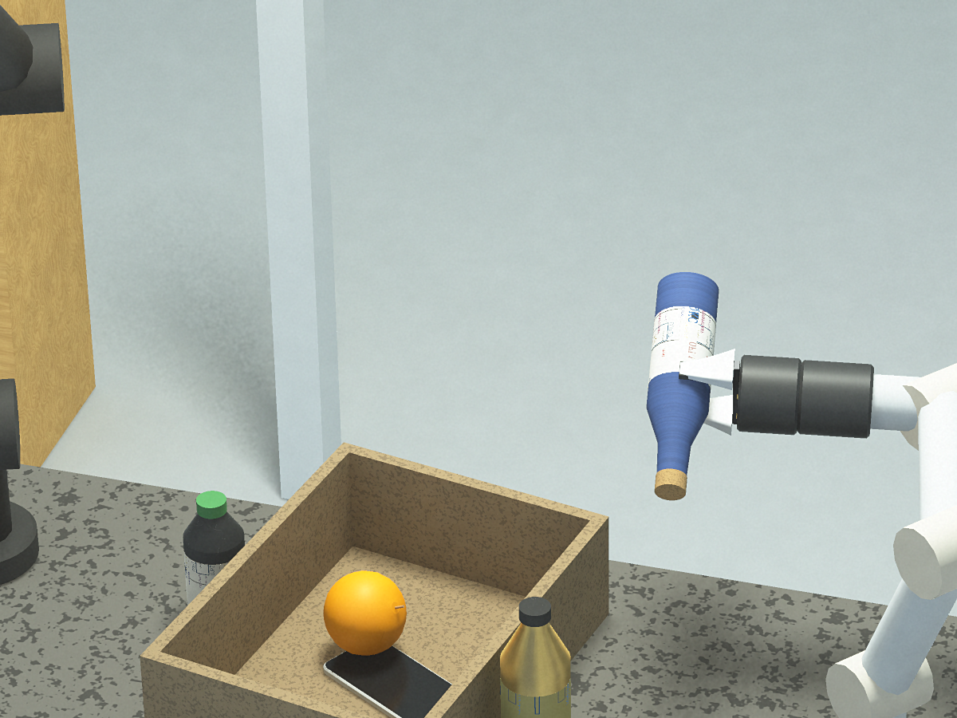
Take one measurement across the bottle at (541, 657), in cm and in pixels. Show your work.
Actual size ≈ 6.5 cm
Endpoints: (500, 657), (570, 657)
Apparent size = 570 - 500 = 70 px
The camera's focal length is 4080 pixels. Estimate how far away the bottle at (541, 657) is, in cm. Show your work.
Distance = focal length · actual size / apparent size = 4080 · 6.5 / 70 = 378.9 cm
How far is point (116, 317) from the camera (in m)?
6.018
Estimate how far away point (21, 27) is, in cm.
414.0
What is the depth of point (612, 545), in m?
5.515
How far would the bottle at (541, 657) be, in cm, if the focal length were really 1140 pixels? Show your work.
Distance = focal length · actual size / apparent size = 1140 · 6.5 / 70 = 105.9 cm
